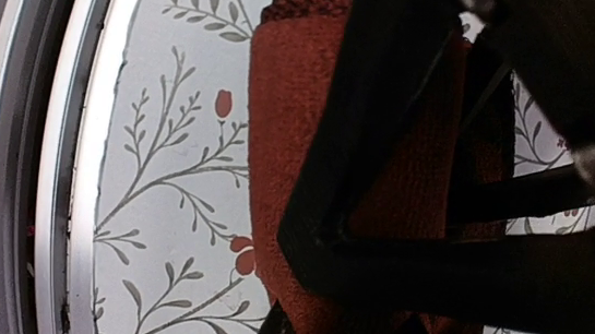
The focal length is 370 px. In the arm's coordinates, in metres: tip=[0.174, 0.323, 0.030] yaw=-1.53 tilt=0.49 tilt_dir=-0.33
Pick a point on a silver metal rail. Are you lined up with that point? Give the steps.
Silver metal rail: pixel (51, 131)
Going straight down, the gripper lands at: (341, 307)
Offset right in the picture ≈ -0.105 m
Offset up in the picture ≈ 0.049 m
Picture right, in the arm's axes = (cos(yaw), sin(yaw)) = (cos(-1.53), sin(-1.53)) = (0.041, -0.999)
Picture up, in the arm's axes = (-sin(yaw), cos(yaw)) = (0.999, 0.041)
Move = offset right × picture right + offset up × picture up = -0.105 × (0.041, -0.999) + 0.049 × (0.999, 0.041) = (0.045, 0.107) m
Target = tip + move = (0.174, 0.323) + (0.045, 0.107) = (0.219, 0.430) m
Distance to move = √(0.045² + 0.107²) = 0.116 m
Lined up (within 0.02 m)? 0.116 ≥ 0.02, so no
